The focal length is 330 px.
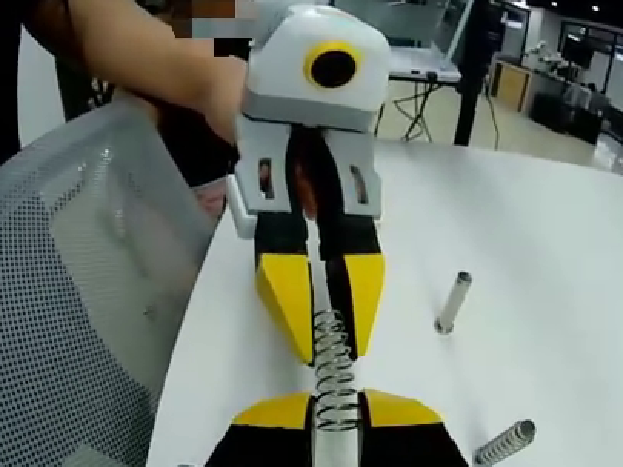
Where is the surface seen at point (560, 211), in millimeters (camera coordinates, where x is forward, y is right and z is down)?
(401, 387, -42)

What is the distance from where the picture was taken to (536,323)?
237mm

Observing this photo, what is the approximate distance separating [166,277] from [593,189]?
0.743 meters

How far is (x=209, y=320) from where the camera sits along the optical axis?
25.1 cm

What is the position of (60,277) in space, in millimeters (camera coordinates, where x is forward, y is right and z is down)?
(180, -179, 28)

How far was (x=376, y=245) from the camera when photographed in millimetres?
159

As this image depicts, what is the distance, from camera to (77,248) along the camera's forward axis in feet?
0.655

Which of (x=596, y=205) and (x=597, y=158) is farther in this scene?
(x=597, y=158)

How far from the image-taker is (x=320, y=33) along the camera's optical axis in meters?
0.132

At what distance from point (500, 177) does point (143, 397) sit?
56.9cm

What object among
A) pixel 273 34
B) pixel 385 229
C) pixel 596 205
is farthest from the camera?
pixel 596 205

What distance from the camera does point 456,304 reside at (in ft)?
0.723

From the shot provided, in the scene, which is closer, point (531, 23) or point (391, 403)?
point (391, 403)

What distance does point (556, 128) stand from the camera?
3.776 m

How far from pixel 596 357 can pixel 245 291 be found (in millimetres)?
334

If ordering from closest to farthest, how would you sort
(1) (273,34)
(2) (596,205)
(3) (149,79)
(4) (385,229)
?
1. (1) (273,34)
2. (3) (149,79)
3. (4) (385,229)
4. (2) (596,205)

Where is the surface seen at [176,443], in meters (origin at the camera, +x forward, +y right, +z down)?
(0.165, -0.089, 0.133)

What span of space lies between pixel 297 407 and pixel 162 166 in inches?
11.06

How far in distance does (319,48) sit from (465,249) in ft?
0.881

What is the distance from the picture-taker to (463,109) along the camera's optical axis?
2.015ft

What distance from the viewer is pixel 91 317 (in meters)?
0.196

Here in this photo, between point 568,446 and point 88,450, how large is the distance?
0.341 meters
